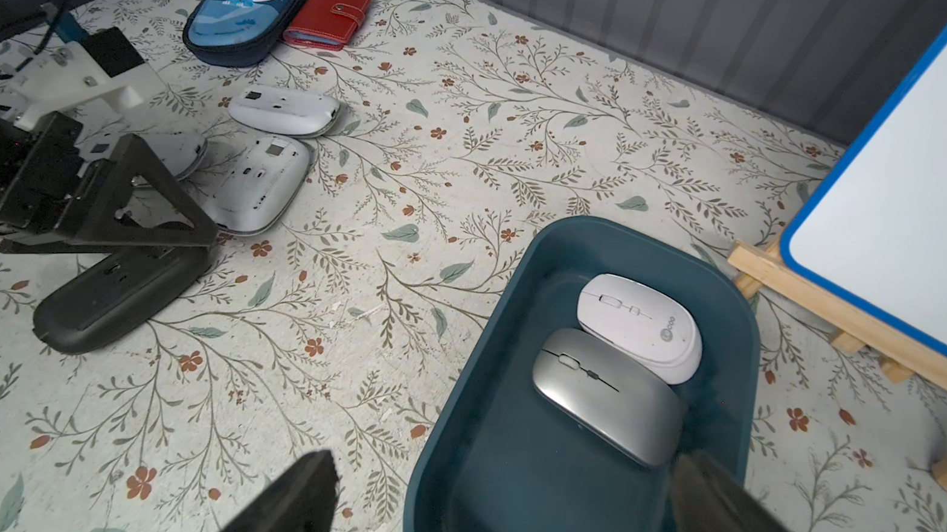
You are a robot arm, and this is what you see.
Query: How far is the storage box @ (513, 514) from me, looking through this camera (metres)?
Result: 0.263m.
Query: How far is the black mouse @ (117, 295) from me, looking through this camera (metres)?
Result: 0.304m.
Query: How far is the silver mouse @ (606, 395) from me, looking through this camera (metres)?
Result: 0.278m.
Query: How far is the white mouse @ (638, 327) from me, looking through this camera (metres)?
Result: 0.300m.
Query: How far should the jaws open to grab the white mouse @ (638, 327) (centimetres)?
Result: 5.3cm.
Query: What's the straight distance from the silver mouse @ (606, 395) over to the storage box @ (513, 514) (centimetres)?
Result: 9.4cm.
